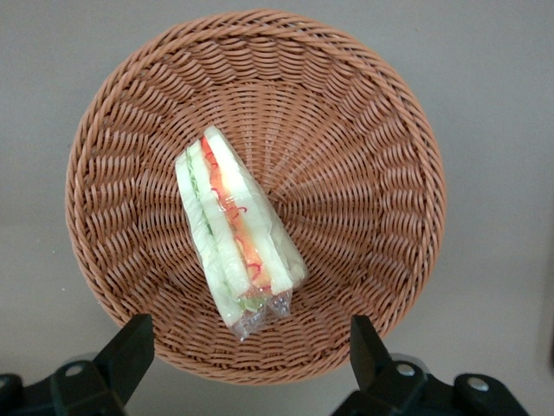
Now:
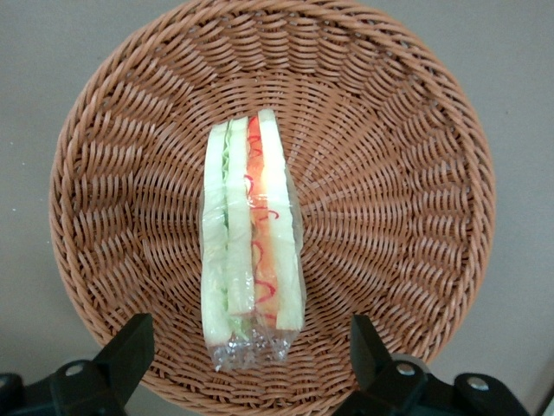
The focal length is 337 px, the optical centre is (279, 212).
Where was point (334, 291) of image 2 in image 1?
[335, 246]
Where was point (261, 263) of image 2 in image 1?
[245, 251]
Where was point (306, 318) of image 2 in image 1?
[323, 277]
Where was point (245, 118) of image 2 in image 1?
[198, 141]
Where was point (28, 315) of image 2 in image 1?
hidden
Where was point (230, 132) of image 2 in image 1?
[190, 158]
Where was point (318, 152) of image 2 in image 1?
[270, 141]
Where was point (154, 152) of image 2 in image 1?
[143, 198]
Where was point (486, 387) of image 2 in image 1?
on the gripper
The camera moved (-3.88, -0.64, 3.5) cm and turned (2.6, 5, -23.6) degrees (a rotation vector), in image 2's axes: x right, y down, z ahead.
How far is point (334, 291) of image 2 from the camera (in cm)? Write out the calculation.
In image 1: (335, 246)
Lens distortion: small
Without the rotation = (335, 246) rotated by (-2.6, -5, 23.6) degrees = (285, 274)
Disparity in x = 285 - 334 = -49 px
Pixels from centre = 285 - 279 = 6 px
Depth = (focal length * move right - pixels from centre * move ahead) / disparity = (337 * (-3.88) - 6 * 3.5) / (-49) = (-1307.56 - 21) / (-49) = -1328.56 / (-49) = 27.1 cm
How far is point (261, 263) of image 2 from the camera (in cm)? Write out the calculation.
In image 1: (245, 251)
Lens distortion: small
Without the rotation = (245, 251) rotated by (-2.6, -5, 23.6) degrees = (199, 244)
Disparity in x = 199 - 261 = -62 px
Pixels from centre = 199 - 279 = -80 px
Depth = (focal length * move right - pixels from centre * move ahead) / disparity = (337 * (-3.88) - (-80) * 3.5) / (-62) = (-1307.56 - (-280)) / (-62) = -1027.56 / (-62) = 16.6 cm
